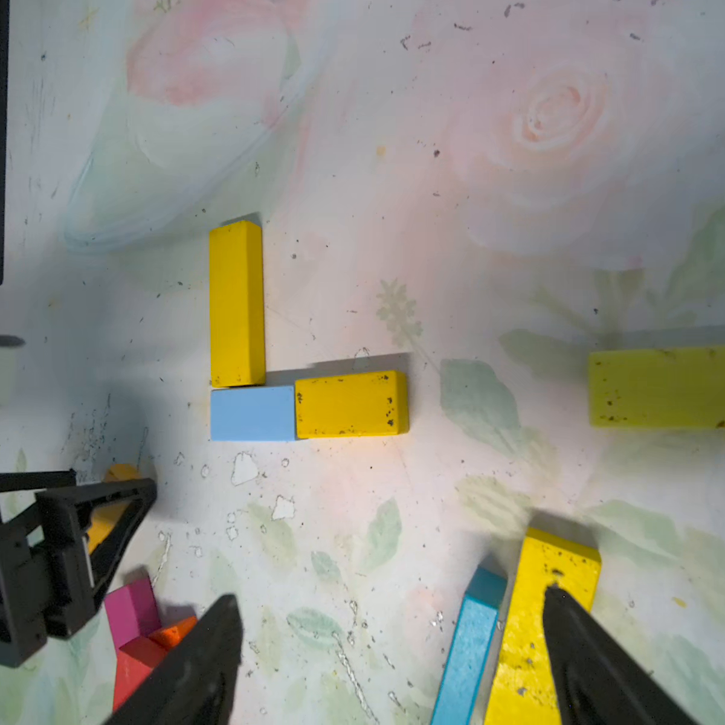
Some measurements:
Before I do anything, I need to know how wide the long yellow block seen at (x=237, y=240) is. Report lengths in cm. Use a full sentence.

The span of the long yellow block seen at (x=237, y=240) from edge to edge is 3.3 cm.

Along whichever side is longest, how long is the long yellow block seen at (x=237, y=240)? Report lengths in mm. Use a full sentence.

At full length, the long yellow block seen at (x=237, y=240) measures close to 90 mm.

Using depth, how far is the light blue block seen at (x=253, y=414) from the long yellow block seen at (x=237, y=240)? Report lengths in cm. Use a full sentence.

Measured point to point, the light blue block seen at (x=253, y=414) and the long yellow block seen at (x=237, y=240) are 9.6 cm apart.

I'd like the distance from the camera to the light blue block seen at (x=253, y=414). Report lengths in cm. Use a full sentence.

The light blue block seen at (x=253, y=414) has a depth from the camera of 23.0 cm.

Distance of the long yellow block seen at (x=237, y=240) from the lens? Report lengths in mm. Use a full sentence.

The long yellow block seen at (x=237, y=240) is at a depth of 241 mm.

